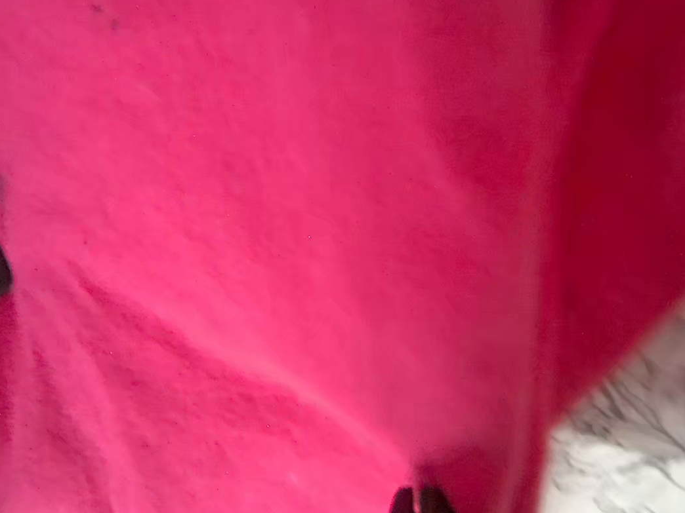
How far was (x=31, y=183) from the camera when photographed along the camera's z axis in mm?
117

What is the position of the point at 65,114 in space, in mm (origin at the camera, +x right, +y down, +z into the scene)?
(-52, -26, 99)

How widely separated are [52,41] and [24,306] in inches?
3.10

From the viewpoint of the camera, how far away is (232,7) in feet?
0.23

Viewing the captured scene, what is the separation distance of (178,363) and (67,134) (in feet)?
0.17

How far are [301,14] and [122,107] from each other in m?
0.04

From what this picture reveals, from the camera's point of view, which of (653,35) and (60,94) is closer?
(653,35)

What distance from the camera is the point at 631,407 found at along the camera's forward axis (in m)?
0.08

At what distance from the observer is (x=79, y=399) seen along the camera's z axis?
14.2cm

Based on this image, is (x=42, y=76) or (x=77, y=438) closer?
(x=42, y=76)

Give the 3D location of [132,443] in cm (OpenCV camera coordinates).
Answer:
(-5.7, 5.0, 13.7)

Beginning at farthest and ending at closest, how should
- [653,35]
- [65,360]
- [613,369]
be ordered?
[65,360] > [613,369] > [653,35]

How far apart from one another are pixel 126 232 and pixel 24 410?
8.0 centimetres

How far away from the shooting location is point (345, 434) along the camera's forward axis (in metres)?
0.11

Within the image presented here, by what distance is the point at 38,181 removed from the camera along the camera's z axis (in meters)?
0.12

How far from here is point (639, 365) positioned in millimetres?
76

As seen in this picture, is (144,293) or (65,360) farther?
(65,360)

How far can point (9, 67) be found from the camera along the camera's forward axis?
0.10 meters

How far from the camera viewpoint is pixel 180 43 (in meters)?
0.08

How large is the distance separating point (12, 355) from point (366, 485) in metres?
0.11

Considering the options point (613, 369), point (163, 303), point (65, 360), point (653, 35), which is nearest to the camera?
point (653, 35)

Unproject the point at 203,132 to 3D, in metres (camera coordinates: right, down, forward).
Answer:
(-0.023, -0.020, 0.083)
